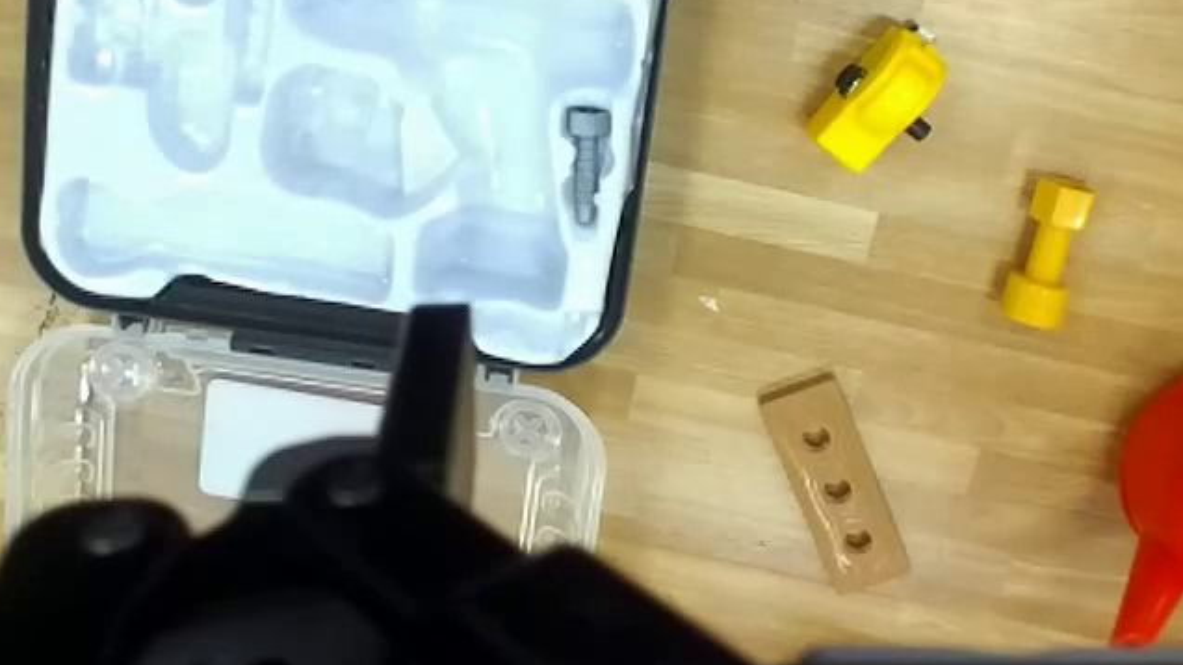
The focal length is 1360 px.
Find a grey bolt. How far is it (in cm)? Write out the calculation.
Location: (589, 119)
Edge pixels: (587, 108), (587, 225)
Span in pixels = 225 - 108 = 117 px
Actual span ≈ 5.4 cm
Depth = focal length × actual span / span in pixels = 1360 × 5.4 / 117 = 62.8 cm
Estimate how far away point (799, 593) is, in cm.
71.1
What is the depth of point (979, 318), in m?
0.665
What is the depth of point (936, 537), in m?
0.696
